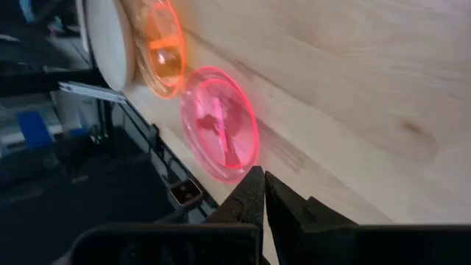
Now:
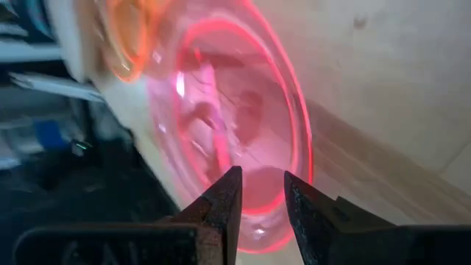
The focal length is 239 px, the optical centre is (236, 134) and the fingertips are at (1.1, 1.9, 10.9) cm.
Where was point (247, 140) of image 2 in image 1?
[233, 134]
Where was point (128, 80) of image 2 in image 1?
[164, 96]
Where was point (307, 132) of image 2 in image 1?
[258, 131]
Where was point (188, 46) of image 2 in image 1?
[207, 88]
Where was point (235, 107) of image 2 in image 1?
[229, 119]
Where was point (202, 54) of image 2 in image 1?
[213, 93]
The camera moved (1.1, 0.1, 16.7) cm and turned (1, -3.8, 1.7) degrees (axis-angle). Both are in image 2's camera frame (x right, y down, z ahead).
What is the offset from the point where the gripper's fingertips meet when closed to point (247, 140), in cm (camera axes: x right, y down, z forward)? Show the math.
In image 1: (233, 134)
Lens distortion: small
With the camera's turn undone = (233, 134) rotated by (-1, 3.8, -1.7) degrees = (249, 138)
Shift in x = 249 − 247 = 2 px, too small to triangulate
Estimated depth ≈ 13.6 cm
Right of the camera = (x − centre x) × depth / focal length = (247 − 236) × 13.6 / 239 = 0.6 cm
Down from the camera = (y − centre y) × depth / focal length = (140 − 134) × 13.6 / 239 = 0.3 cm
Offset = (right, down, depth) − fingertips = (0.6, 0.3, 13.6) − (1.1, 1.9, 10.9) = (-0.5, -1.6, 2.7) cm
Would closing now pinch that exact spot? no
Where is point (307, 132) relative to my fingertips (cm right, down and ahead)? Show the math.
In image 1: (258, 131)
Lens distortion: small
With the camera's turn undone = (258, 131) rotated by (-1, 3.8, -1.7) degrees = (274, 134)
Shift in x = 274 − 307 = -33 px
Pixels from centre = 274 − 236 = 38 px
Depth = (focal length × move right − pixels from centre × move ahead) / shift = (239 × 1.1 − 38 × 16.7) / (-33) = (262.9 − 634.6) / (-33) = -371.7 / (-33) = 11.3 cm
Right of the camera = (x − centre x) × depth / focal length = (307 − 236) × 11.3 / 239 = 3.4 cm
Down from the camera = (y − centre y) × depth / focal length = (132 − 134) × 11.3 / 239 = -0.1 cm
Offset = (right, down, depth) − fingertips = (3.4, -0.1, 11.3) − (1.1, 1.9, 10.9) = (2.3, -2.0, 0.4) cm
Would closing now pinch that exact spot? maybe
